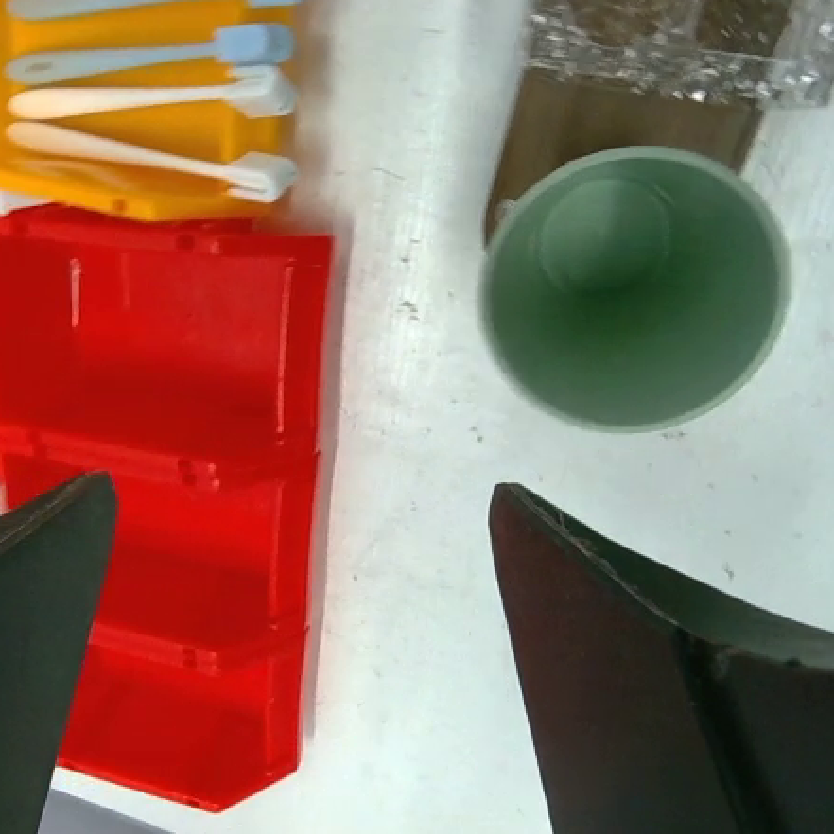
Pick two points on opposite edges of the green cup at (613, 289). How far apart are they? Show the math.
True size ≈ 8.6 cm
Edge pixels: (483, 289), (787, 289)
Apparent size = 787 - 483 = 304 px
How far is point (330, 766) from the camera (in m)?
0.538
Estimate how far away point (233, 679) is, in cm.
52.5
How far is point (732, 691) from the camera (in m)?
0.060
